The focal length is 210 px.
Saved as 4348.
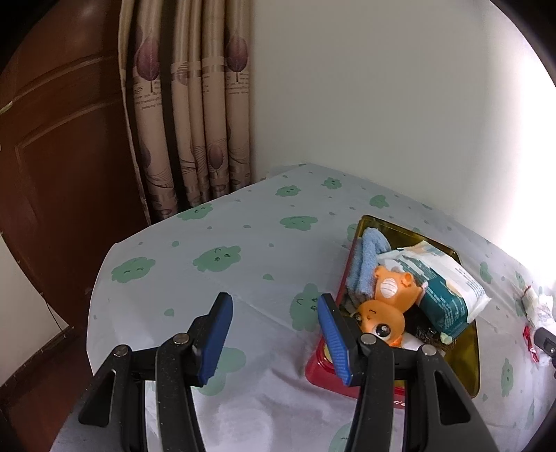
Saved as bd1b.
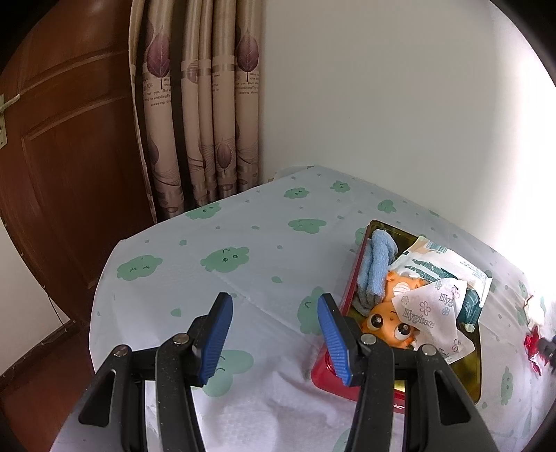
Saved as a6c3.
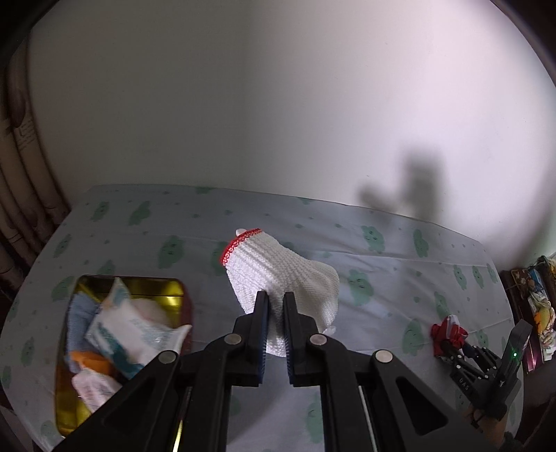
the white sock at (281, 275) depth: 124 mm
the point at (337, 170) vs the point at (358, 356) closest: The point at (358, 356)
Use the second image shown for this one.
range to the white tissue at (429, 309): 151 mm
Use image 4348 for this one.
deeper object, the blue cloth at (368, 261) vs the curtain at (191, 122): The curtain
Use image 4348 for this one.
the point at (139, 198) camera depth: 536 mm
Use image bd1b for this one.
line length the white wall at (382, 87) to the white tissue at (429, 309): 516 mm
